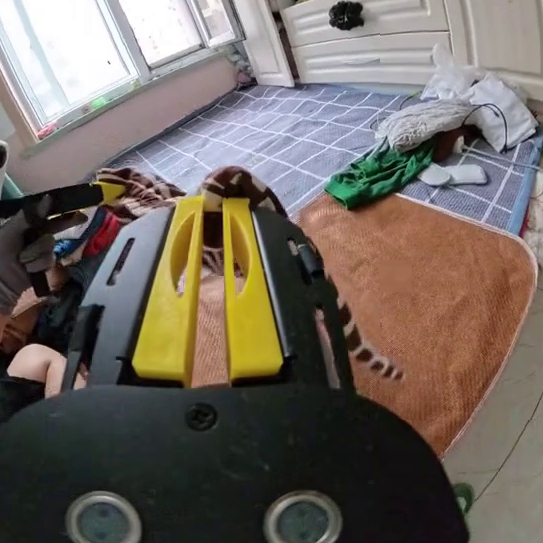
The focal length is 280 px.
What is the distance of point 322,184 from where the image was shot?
987 millimetres

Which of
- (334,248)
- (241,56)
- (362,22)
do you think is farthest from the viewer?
(241,56)

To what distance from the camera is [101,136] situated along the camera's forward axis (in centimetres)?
169.5

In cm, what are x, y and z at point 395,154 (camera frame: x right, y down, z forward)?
(47.2, -40.3, 93.6)

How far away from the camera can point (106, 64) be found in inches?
62.99

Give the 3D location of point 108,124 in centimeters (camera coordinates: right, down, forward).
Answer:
(-122.6, -107.4, 167.8)

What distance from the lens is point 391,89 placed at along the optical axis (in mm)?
1278

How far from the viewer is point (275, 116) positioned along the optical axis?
154.4cm

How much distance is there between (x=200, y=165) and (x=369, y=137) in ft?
2.847

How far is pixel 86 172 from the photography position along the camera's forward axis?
176.4 cm

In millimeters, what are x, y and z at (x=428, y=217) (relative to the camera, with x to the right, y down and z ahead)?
(458, -133, 749)

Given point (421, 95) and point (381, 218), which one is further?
point (421, 95)

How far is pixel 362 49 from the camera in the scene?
1.193 meters

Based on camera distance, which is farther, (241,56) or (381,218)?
(241,56)

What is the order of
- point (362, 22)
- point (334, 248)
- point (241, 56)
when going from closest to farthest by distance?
point (334, 248) → point (362, 22) → point (241, 56)

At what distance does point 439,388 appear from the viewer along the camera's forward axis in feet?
1.575

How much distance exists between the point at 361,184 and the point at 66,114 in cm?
218.2

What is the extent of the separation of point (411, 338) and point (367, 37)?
1465 millimetres

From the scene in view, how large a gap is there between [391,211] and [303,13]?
1.401 meters

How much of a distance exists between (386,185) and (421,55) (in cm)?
83.0

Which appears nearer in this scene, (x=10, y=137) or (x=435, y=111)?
(x=435, y=111)

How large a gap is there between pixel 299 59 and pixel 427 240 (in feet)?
5.157

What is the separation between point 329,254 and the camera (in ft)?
2.548
